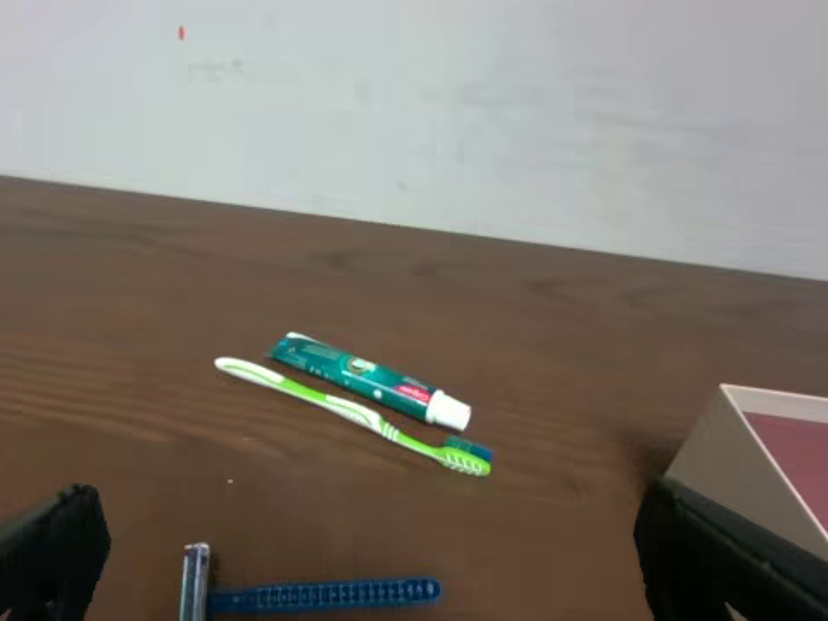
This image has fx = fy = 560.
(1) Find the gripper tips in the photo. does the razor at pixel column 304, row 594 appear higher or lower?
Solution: In the photo, the razor at pixel column 304, row 594 appears lower than the gripper tips.
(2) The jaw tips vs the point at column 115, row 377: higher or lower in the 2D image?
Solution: In the 2D image, the jaw tips appear lower than the point at column 115, row 377.
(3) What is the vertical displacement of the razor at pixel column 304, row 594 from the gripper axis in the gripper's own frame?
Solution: Estimate: 14.8 cm down.
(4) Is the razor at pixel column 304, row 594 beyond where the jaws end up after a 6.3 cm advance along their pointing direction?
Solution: Yes.
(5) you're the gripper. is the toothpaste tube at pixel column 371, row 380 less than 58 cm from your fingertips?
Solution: Yes.
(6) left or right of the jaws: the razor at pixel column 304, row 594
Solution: It's left for the razor at pixel column 304, row 594.
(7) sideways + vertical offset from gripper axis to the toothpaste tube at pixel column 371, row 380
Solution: The gripper should go 0.9 cm right and 12.5 cm down.
